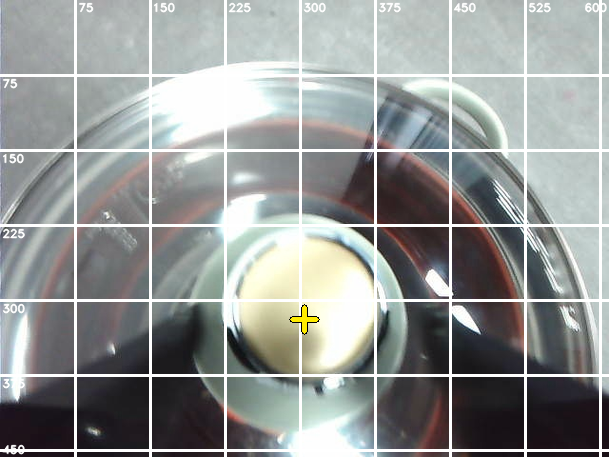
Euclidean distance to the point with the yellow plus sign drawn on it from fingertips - 0.5in
